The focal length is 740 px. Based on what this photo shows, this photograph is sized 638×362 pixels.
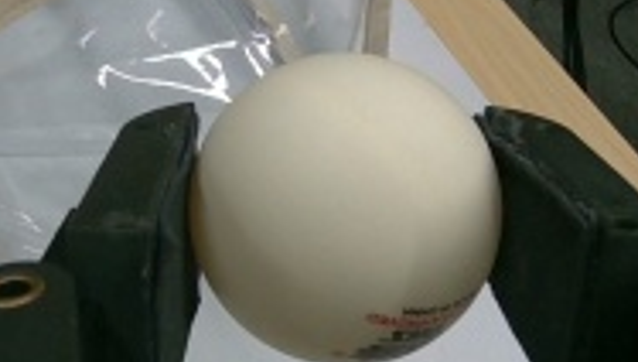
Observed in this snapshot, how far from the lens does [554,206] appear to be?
0.262 ft

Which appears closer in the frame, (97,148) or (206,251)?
(206,251)

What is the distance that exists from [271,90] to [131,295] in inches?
1.27

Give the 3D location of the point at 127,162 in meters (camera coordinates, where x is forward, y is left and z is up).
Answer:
(0.086, 0.022, 0.002)

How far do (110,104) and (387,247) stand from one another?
0.987ft

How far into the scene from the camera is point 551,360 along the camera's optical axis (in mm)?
83

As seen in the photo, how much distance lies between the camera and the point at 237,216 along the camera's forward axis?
0.283ft

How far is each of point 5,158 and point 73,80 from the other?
5.6cm

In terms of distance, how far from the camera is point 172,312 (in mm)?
81

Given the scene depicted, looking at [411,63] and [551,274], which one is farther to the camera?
[411,63]

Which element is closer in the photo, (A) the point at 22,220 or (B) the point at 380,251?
(B) the point at 380,251

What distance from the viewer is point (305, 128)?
87 millimetres

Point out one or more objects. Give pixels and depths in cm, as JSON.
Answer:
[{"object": "ball", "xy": [342, 206], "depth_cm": 8.3}]

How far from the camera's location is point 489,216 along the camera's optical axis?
0.296ft

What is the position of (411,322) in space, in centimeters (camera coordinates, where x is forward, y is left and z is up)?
(8.7, -1.0, -1.6)

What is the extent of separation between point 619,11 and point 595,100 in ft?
0.991

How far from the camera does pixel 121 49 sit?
0.379 m

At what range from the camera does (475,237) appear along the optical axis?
0.291ft
